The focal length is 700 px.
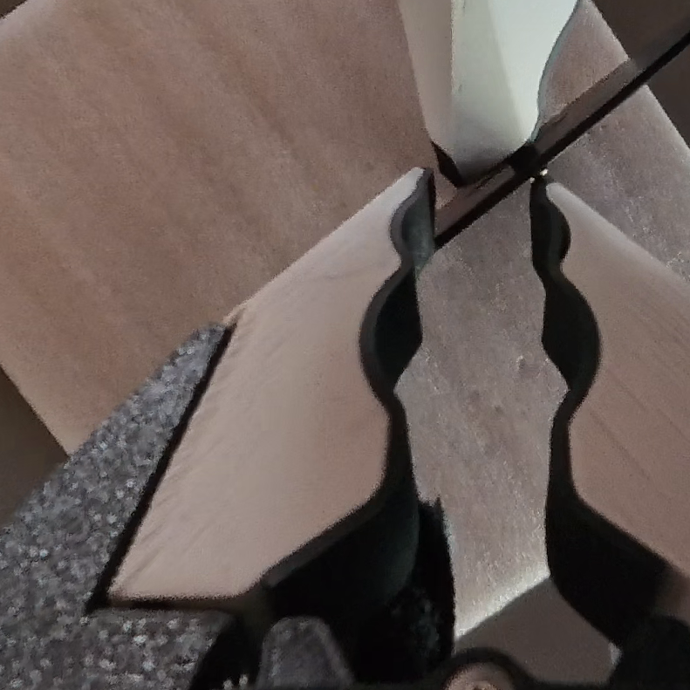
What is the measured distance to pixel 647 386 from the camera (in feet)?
0.263

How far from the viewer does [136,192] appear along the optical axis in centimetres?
30.0

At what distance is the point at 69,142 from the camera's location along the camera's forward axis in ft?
0.987

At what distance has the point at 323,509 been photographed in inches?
2.94

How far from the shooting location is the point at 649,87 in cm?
25.5

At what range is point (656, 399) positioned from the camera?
0.258 ft

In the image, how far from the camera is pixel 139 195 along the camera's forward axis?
0.300m

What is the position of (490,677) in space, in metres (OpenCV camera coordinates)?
(0.012, 0.025, 0.057)

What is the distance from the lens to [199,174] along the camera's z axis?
0.963 feet

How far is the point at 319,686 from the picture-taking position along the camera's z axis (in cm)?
5.8
